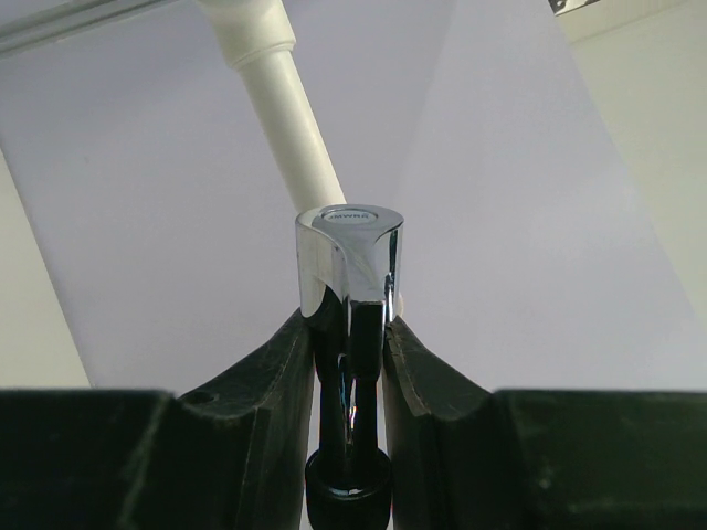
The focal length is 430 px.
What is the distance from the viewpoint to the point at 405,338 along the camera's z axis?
0.367 feet

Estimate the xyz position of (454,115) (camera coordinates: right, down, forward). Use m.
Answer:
(0.160, -0.241, 0.696)

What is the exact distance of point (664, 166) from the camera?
29.50 inches

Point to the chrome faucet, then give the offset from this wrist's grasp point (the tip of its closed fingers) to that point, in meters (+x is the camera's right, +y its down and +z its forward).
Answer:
(348,265), offset (0.001, -0.018, -0.039)

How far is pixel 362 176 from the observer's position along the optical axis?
2.220 feet

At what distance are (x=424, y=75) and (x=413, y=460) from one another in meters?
0.73

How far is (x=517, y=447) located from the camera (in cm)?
3.3

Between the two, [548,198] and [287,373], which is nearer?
[287,373]

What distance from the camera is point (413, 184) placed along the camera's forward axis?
0.68 metres

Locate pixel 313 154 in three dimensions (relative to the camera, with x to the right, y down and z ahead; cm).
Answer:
(-1.9, -5.0, 19.6)

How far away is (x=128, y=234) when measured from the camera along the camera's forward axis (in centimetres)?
65.0

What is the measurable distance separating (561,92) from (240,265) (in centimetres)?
59.7

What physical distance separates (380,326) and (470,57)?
72.2cm

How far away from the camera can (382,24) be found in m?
0.71

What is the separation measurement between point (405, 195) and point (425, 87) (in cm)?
18.4

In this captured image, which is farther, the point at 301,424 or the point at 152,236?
the point at 152,236

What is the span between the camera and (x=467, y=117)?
698 mm

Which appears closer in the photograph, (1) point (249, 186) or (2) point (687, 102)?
(1) point (249, 186)
